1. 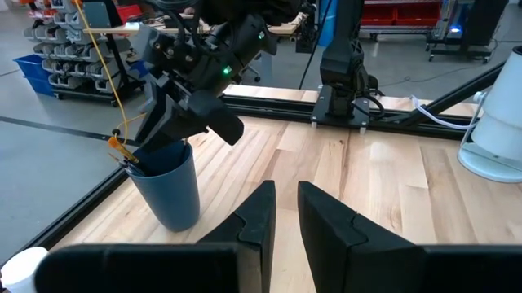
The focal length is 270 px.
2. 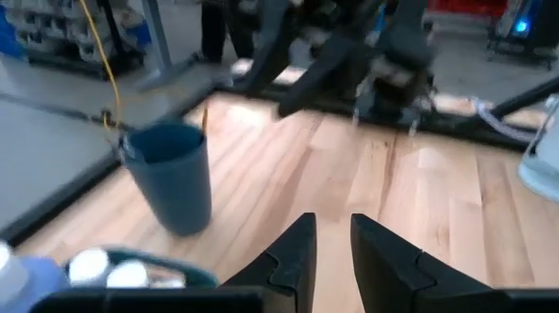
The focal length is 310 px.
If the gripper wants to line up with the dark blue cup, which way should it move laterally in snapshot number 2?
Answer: left
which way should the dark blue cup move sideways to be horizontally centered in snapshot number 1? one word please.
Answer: right
